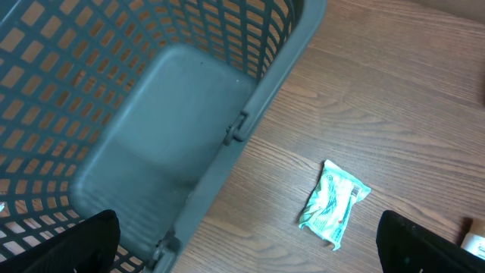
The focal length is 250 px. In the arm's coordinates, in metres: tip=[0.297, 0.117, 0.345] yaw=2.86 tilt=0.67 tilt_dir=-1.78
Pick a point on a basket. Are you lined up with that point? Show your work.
Basket: pixel (142, 80)
Spot straight below the gripper: (253, 197)
Offset right in the picture ≈ -0.213 m
Offset up in the picture ≈ 0.213 m
Picture right, in the arm's axes = (cos(yaw), sin(yaw)) = (cos(2.86), sin(2.86)) = (-0.961, 0.278)
Picture up, in the arm's axes = (-sin(yaw), cos(yaw)) = (-0.278, -0.961)
Move = offset right · picture right + offset up · picture up = -0.213 · (-0.961, 0.278) + 0.213 · (-0.278, -0.961) = (0.145, -0.264) m
New position = tip + move = (0.297, 0.117) + (0.145, -0.264) = (0.442, -0.147) m
Length of the move = √(0.145² + (-0.264)²) = 0.301 m
Lined up (within 0.02 m)? 0.301 ≥ 0.02, so no
